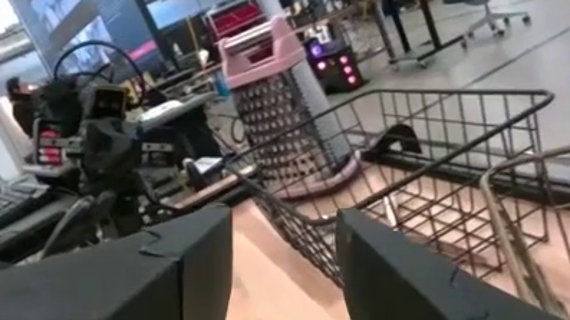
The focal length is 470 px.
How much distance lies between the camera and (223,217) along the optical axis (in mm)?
97

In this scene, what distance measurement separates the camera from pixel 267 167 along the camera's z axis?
70.1 cm

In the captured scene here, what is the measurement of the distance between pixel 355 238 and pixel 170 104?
3.790 ft

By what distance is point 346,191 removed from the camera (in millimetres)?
657

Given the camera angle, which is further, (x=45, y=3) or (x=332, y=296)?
(x=45, y=3)

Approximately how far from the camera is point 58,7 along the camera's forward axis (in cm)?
116.5

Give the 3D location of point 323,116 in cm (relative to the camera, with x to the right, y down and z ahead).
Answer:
(5.3, -6.1, 66.6)

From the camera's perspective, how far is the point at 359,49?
5.105 metres

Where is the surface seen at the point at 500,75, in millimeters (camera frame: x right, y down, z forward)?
(1629, -648, 3686)

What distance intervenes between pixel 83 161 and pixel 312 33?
4578 millimetres

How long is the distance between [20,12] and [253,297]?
1299 mm

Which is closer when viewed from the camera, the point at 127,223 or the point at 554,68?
the point at 127,223

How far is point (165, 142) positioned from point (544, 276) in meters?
0.457

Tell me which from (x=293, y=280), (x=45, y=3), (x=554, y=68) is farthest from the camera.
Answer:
(x=554, y=68)

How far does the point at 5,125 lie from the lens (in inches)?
164.03

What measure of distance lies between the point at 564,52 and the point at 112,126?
12.733ft

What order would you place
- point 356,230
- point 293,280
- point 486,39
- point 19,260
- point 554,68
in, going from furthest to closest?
point 486,39 > point 554,68 > point 19,260 > point 293,280 > point 356,230

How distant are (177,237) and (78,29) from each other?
1237 millimetres

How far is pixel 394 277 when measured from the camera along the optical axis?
77 millimetres

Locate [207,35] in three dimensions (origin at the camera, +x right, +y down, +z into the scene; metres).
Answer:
(-0.812, -1.298, 4.757)

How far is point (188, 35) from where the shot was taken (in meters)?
4.691

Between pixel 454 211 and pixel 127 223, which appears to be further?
pixel 127 223

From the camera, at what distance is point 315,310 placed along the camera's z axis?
43.8 centimetres
